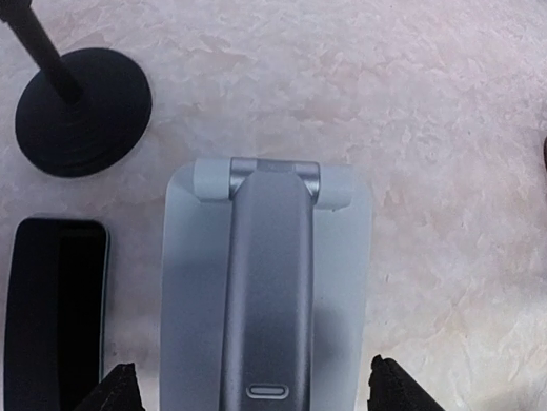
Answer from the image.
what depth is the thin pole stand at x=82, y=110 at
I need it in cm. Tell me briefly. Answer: Measured from the camera, the thin pole stand at x=82, y=110 is 24 centimetres away.
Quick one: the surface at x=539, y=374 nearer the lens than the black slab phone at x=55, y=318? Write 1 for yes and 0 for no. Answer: 0
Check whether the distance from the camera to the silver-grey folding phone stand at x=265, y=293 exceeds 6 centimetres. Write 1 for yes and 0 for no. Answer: 1
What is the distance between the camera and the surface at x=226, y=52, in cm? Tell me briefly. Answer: Seen from the camera, the surface at x=226, y=52 lies at a depth of 29 centimetres.
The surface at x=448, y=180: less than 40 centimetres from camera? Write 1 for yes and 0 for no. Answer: 1
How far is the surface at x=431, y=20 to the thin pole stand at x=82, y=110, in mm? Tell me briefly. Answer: Going straight from the surface at x=431, y=20 to the thin pole stand at x=82, y=110 covers 354 millimetres.
